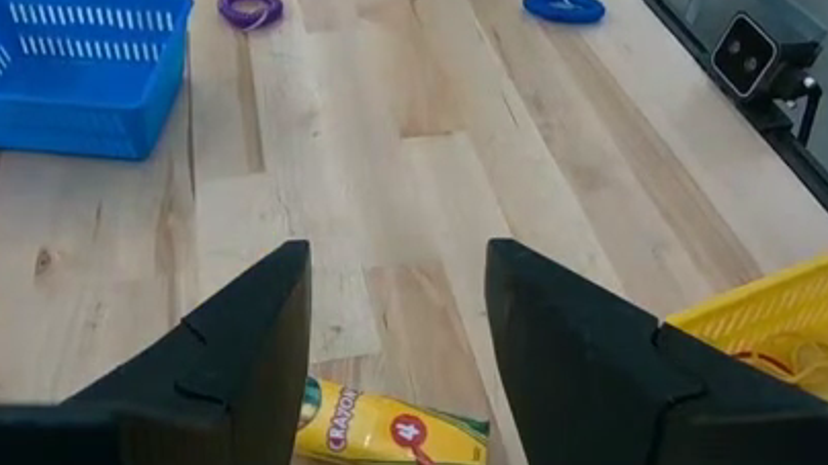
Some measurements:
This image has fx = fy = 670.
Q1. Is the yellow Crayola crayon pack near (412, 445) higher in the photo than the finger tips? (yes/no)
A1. no

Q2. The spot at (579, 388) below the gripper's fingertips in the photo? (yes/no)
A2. yes

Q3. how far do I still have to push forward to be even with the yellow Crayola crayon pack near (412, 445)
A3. 0.116 m

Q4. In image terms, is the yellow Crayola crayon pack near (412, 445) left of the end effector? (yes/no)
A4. no

